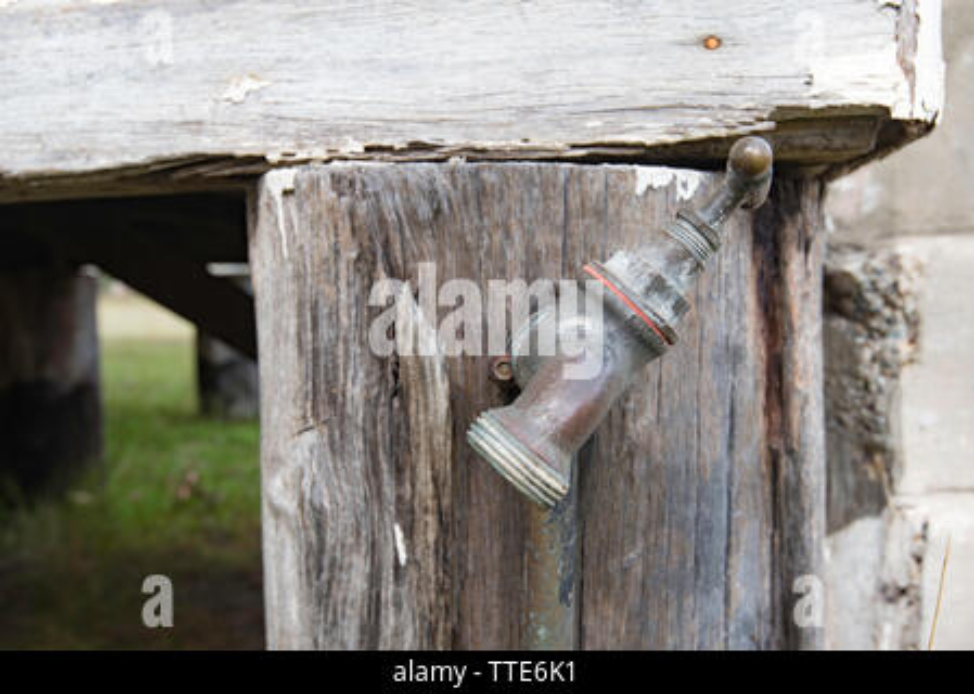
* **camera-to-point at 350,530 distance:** 407 mm
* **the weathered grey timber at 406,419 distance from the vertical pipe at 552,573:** 62 mm
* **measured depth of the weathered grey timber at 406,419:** 403 mm
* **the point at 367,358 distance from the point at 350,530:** 51 mm
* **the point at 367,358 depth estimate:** 404 mm
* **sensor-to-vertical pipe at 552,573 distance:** 400 mm
